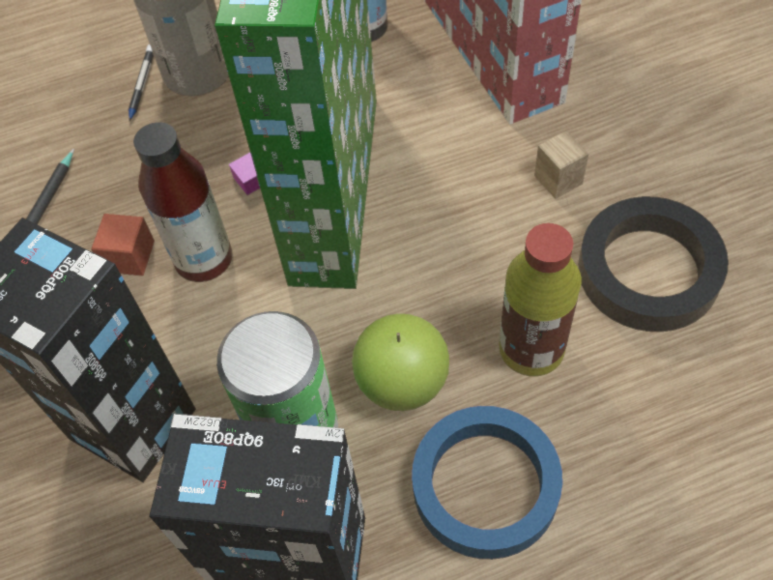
Measured from the camera, the bottle at pixel column 539, row 302 is 620 mm away.
The camera depth at the can at pixel column 275, row 371 is 586 mm.
The Euclidean distance from the spot at pixel column 242, row 362 to the can at pixel column 275, row 371 measures 23 mm.
Measured from the camera, the block at pixel column 125, row 243 is 748 mm away.
The spot at pixel column 98, row 323 has a depth from the camera of 545 mm.
